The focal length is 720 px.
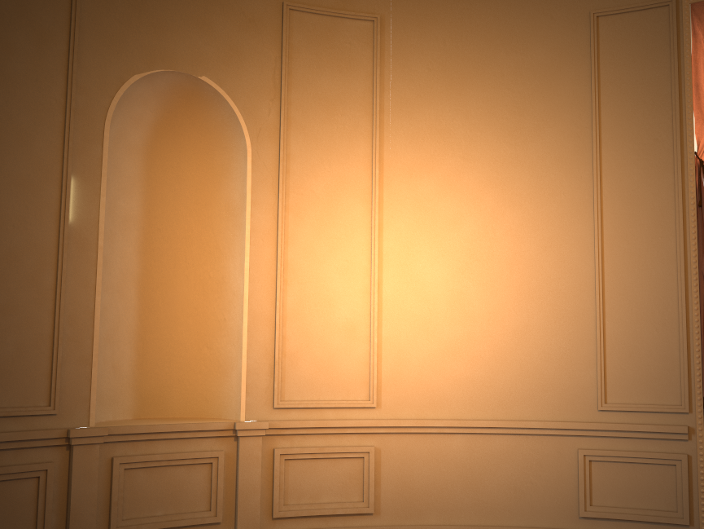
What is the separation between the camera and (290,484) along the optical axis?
476 cm

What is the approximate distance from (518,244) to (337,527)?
232 cm

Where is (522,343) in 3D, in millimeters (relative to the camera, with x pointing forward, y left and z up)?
(4977, -1193, -551)

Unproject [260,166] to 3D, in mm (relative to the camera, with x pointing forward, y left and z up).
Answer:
(4961, 622, 661)

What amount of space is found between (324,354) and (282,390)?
0.37 m

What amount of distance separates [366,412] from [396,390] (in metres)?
0.26

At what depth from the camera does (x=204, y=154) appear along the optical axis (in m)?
5.18

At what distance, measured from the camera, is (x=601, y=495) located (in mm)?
4709

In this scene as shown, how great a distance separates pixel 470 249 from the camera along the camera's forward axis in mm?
5114

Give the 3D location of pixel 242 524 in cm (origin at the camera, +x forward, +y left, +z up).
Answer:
(457, 69, -165)

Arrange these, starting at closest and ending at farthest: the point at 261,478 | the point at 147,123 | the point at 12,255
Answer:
the point at 12,255 → the point at 261,478 → the point at 147,123

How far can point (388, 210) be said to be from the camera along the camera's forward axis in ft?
16.9

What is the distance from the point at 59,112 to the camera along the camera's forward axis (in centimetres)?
429

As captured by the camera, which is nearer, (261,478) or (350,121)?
(261,478)

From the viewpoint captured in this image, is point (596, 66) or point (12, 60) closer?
point (12, 60)

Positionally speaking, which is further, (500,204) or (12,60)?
(500,204)

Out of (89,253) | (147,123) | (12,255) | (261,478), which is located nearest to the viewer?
(12,255)

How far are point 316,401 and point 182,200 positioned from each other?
169 cm

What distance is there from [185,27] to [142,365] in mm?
2254

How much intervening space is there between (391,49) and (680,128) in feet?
6.86

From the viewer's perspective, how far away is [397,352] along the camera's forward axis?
5011 mm

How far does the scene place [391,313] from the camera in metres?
5.04

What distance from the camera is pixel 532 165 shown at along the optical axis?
16.8 ft
